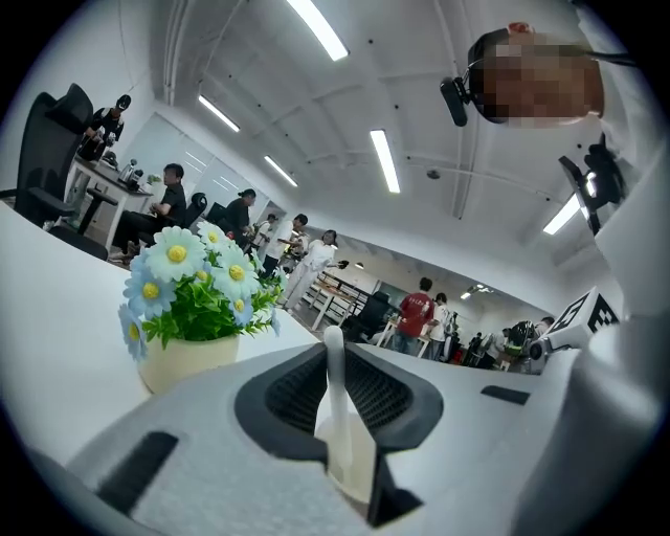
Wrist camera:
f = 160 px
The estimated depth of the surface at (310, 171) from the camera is 477 cm.
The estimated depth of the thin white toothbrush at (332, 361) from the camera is 9 cm.
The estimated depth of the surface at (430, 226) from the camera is 323 cm.
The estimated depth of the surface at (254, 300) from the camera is 14 cm.
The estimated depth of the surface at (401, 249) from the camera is 343 cm.
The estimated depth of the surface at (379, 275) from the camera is 470 cm.
